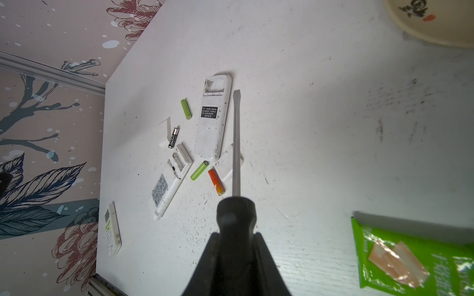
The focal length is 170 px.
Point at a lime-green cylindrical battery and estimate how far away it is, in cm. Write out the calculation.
Location: (183, 101)
Edges: (182, 99), (189, 119)
Span in pixels = sqrt((189 - 182)^2 + (119 - 99)^2) = 21 px
True span ≈ 4.5 cm
Depth = focal length * true span / span in pixels = 170 * 4.5 / 21 = 36.4 cm
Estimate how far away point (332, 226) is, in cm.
16.9
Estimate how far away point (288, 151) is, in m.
0.203
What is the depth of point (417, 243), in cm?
12.2
